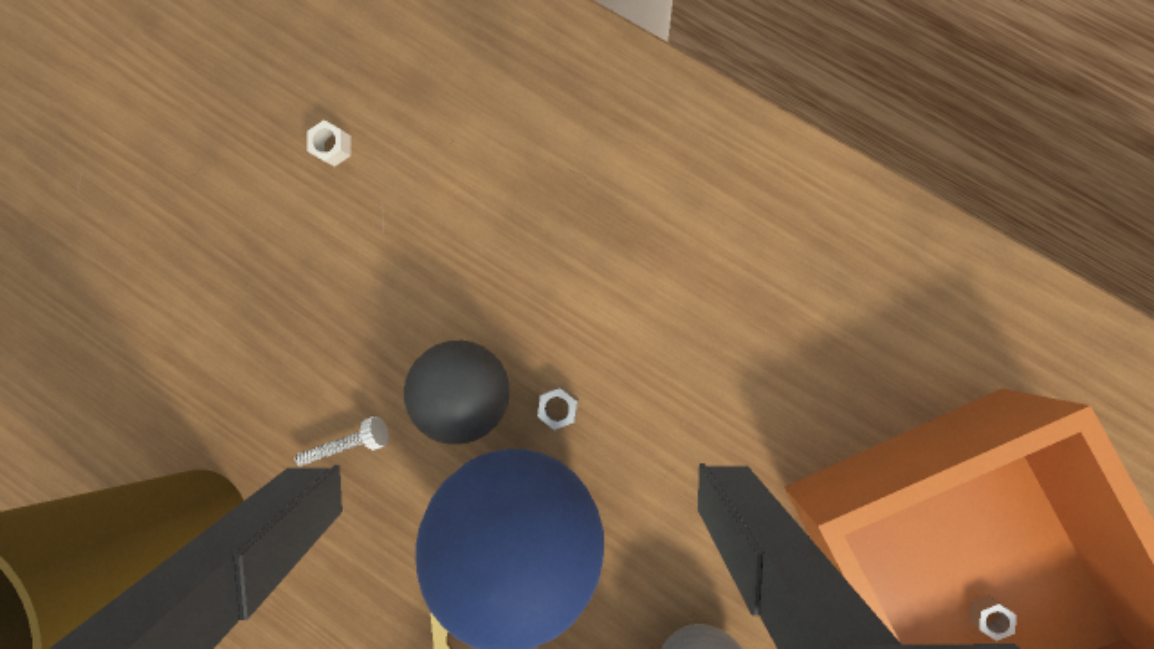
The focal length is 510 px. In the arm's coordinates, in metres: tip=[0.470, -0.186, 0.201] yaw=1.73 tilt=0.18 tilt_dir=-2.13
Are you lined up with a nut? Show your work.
Nut: pixel (549, 415)
Where the gripper would land: (576, 403)
Error right in the picture ≈ -0.012 m
Error up in the picture ≈ -0.006 m
Picture right, in the arm's axes = (cos(yaw), sin(yaw)) = (cos(1.73), sin(1.73)) = (-0.159, 0.987)
Picture up, in the arm's axes = (-sin(yaw), cos(yaw)) = (-0.987, -0.159)
Move = error right × picture right + error up × picture up = -0.012 × (-0.159, 0.987) + (-0.006) × (-0.987, -0.159) = (0.008, -0.011) m
New position = tip + move = (0.470, -0.186) + (0.008, -0.011) = (0.478, -0.197) m
Length of the move = √(0.008² + (-0.011)²) = 0.014 m
Lined up (within 0.02 m)? 0.014 < 0.02, so yes
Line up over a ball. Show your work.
Ball: pixel (509, 550)
Where the gripper would land: (576, 403)
Error right in the picture ≈ -0.015 m
Error up in the picture ≈ -0.037 m
Picture right, in the arm's axes = (cos(yaw), sin(yaw)) = (cos(1.73), sin(1.73)) = (-0.159, 0.987)
Picture up, in the arm's axes = (-sin(yaw), cos(yaw)) = (-0.987, -0.159)
Move = error right × picture right + error up × picture up = -0.015 × (-0.159, 0.987) + (-0.037) × (-0.987, -0.159) = (0.039, -0.009) m
New position = tip + move = (0.470, -0.186) + (0.039, -0.009) = (0.509, -0.195) m
Length of the move = √(0.039² + (-0.009)²) = 0.040 m
Lined up already (within 0.02 m)? 0.040 ≥ 0.02, so no
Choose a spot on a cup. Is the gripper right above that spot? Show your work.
Cup: pixel (96, 548)
Where the gripper would land: (576, 403)
Error right in the picture ≈ -0.159 m
Error up in the picture ≈ -0.043 m
Picture right, in the arm's axes = (cos(yaw), sin(yaw)) = (cos(1.73), sin(1.73)) = (-0.159, 0.987)
Picture up, in the arm's axes = (-sin(yaw), cos(yaw)) = (-0.987, -0.159)
Move = error right × picture right + error up × picture up = -0.159 × (-0.159, 0.987) + (-0.043) × (-0.987, -0.159) = (0.068, -0.150) m
New position = tip + move = (0.470, -0.186) + (0.068, -0.150) = (0.538, -0.336) m
Length of the move = √(0.068² + (-0.150)²) = 0.165 m
Lined up (within 0.02 m)? 0.165 ≥ 0.02, so no
